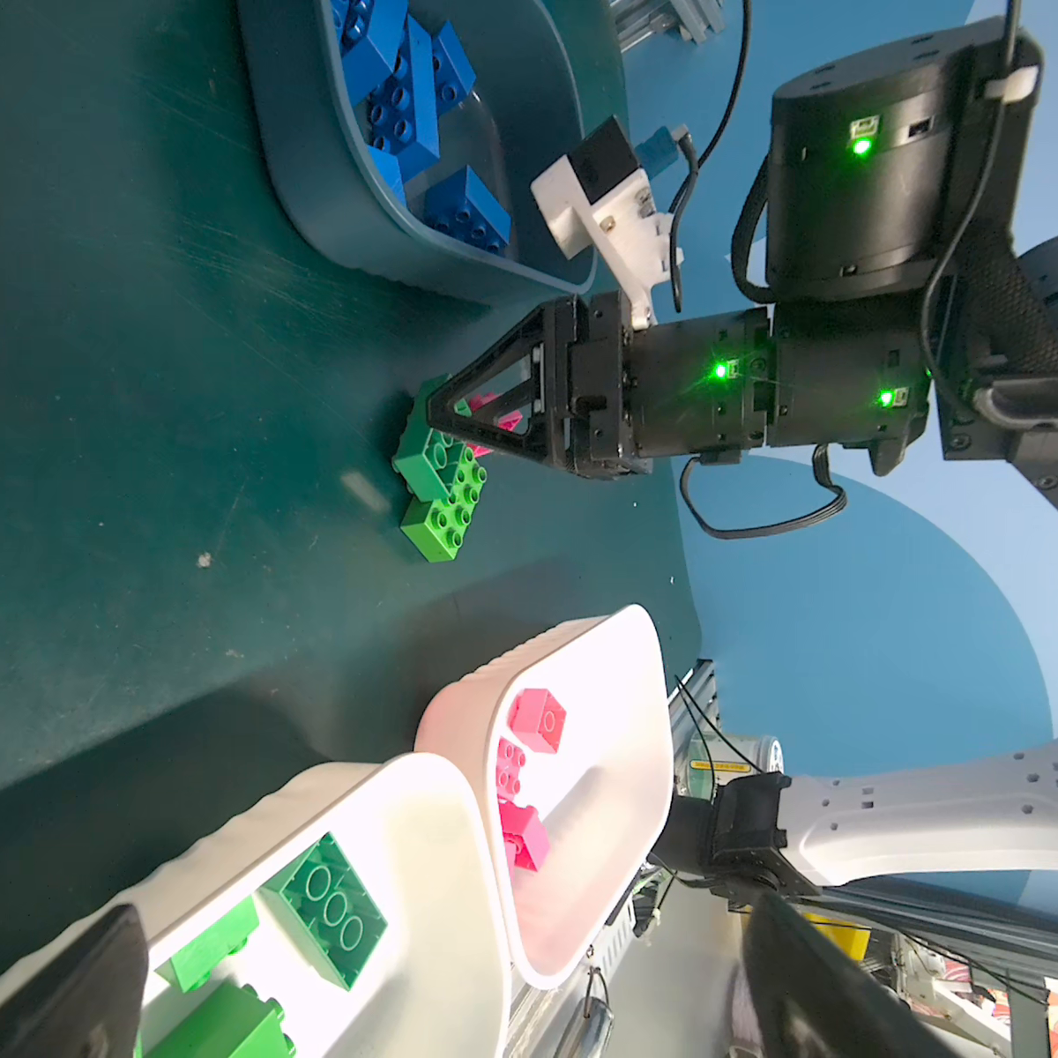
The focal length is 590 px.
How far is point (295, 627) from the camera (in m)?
0.272
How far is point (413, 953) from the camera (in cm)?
30.1
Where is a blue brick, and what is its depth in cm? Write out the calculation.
Position in the image: (400, 104)
Edges: (369, 102), (434, 97)
Span in the image = √((434 − 369)² + (102 − 97)²) = 65 px
Real span ≈ 3.6 cm
Distance = focal length × real span ÷ span in the image = 590 × 3.6 ÷ 65 = 32.7 cm
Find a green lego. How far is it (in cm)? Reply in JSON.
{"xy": [330, 916], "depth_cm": 25.4}
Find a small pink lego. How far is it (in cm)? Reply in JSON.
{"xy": [524, 831], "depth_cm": 36.0}
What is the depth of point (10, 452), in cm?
19.0
